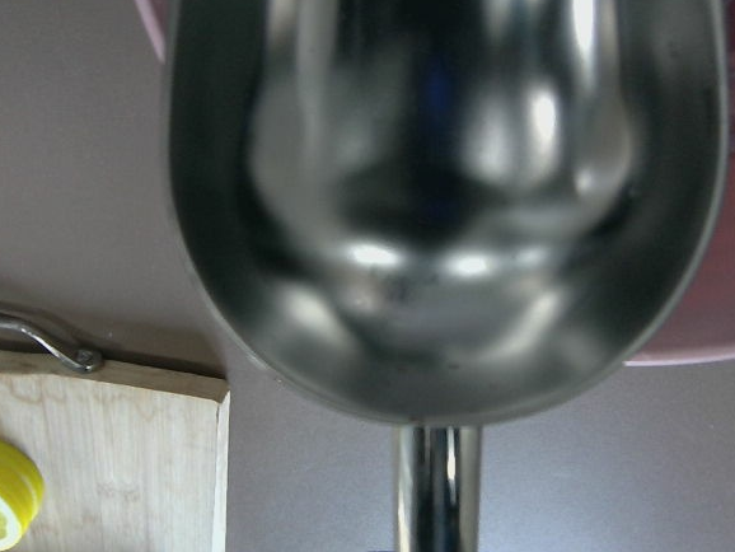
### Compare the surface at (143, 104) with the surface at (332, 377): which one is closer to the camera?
the surface at (332, 377)

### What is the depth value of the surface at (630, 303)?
13.9cm

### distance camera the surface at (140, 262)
25.8cm

